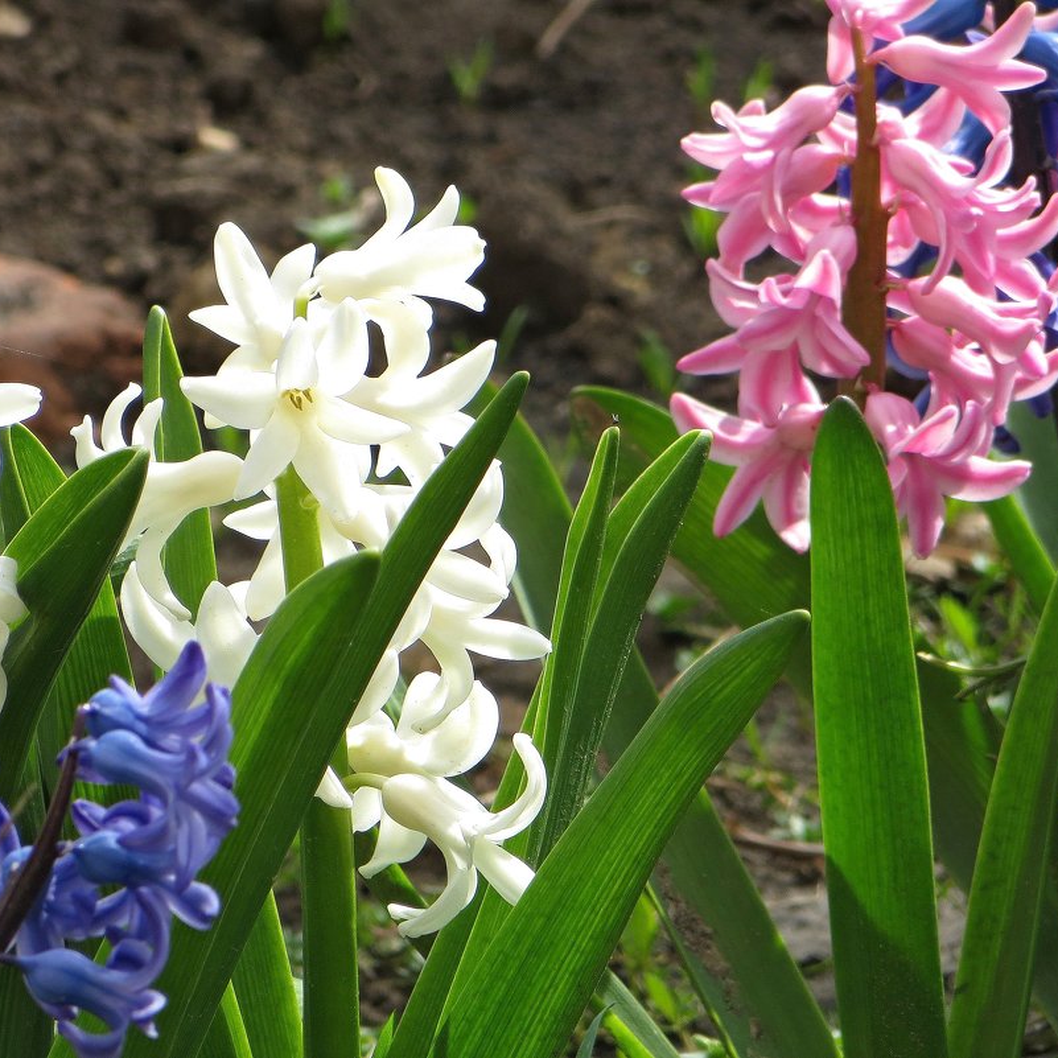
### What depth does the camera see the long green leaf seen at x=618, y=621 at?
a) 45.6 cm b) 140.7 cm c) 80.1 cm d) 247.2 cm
a

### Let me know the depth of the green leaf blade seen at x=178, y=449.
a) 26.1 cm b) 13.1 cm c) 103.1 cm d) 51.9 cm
d

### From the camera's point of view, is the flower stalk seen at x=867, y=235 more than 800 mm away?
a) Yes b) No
b

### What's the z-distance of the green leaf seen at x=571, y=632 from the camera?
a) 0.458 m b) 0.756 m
a

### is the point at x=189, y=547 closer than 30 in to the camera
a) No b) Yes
b

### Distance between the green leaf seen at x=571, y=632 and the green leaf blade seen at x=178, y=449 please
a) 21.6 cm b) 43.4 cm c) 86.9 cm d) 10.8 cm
d

